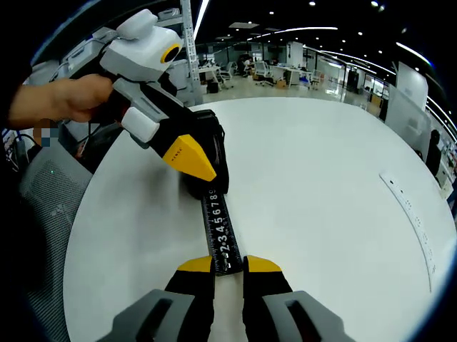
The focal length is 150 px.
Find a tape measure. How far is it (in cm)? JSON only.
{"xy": [223, 246], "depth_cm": 11.4}
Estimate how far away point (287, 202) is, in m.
0.170
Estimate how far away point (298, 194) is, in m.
0.176
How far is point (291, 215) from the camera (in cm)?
15.7
